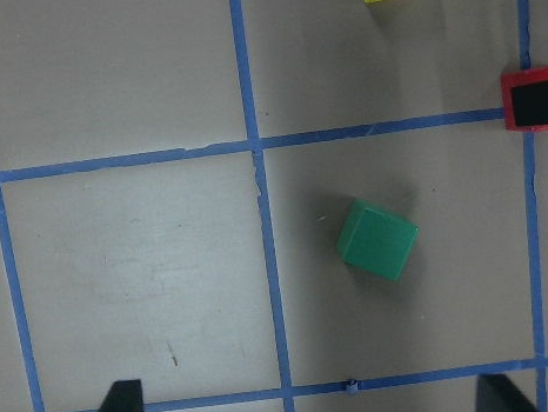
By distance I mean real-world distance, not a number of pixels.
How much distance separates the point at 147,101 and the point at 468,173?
0.951ft

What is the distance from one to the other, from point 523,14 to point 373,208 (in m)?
0.211

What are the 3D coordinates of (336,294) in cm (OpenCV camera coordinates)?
(5.8, 8.2, 50.5)

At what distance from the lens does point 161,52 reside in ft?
1.528

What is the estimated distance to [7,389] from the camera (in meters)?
0.520

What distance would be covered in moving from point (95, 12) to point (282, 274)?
28.2cm

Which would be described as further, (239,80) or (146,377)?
(146,377)

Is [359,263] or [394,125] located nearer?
[359,263]

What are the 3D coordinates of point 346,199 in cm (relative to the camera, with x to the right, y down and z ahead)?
(6.5, -0.6, 48.9)

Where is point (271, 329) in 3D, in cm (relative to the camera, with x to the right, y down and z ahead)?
(-0.3, 11.4, 51.1)

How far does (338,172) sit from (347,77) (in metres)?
0.083

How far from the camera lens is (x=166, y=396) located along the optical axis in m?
0.522

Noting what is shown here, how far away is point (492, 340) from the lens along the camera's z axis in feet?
1.686

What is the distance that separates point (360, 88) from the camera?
47.2 cm

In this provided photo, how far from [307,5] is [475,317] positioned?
319 millimetres

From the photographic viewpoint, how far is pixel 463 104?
18.71 inches

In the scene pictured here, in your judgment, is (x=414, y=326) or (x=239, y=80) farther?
(x=414, y=326)

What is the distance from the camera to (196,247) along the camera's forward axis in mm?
497

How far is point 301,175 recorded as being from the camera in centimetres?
48.5

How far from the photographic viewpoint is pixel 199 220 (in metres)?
0.492

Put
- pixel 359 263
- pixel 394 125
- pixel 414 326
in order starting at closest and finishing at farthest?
pixel 359 263 < pixel 394 125 < pixel 414 326

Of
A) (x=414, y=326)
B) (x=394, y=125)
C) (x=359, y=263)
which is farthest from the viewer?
(x=414, y=326)

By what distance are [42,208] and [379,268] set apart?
11.87 inches
